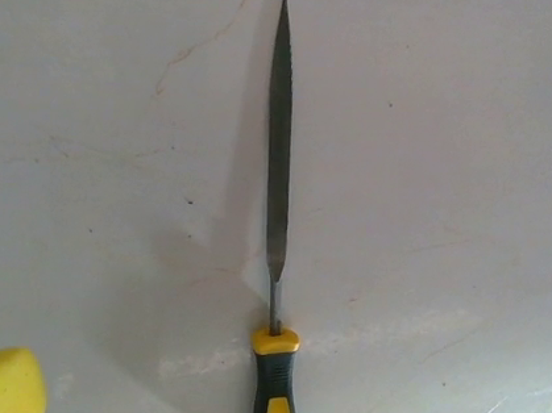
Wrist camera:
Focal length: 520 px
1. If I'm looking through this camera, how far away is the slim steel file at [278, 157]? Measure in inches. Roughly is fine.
Approximately 7in.
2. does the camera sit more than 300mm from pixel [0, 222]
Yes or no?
No
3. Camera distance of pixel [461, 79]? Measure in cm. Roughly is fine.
Pixel [461, 79] sits about 18cm away.
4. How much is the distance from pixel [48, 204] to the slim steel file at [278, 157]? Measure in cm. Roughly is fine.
The distance is about 8cm.
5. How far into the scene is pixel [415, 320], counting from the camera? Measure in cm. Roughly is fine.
21cm, roughly.
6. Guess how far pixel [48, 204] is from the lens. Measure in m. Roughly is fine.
It's 0.16m away.
